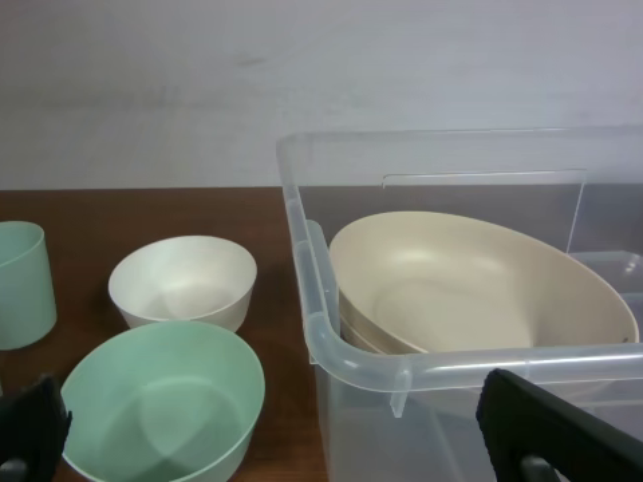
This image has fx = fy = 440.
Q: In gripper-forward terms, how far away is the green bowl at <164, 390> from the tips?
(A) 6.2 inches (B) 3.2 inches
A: (A)
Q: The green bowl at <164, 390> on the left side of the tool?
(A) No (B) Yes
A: (B)
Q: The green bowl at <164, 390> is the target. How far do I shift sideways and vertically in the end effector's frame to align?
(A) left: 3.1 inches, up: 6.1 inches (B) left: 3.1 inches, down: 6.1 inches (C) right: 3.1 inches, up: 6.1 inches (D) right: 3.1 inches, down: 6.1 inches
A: (B)
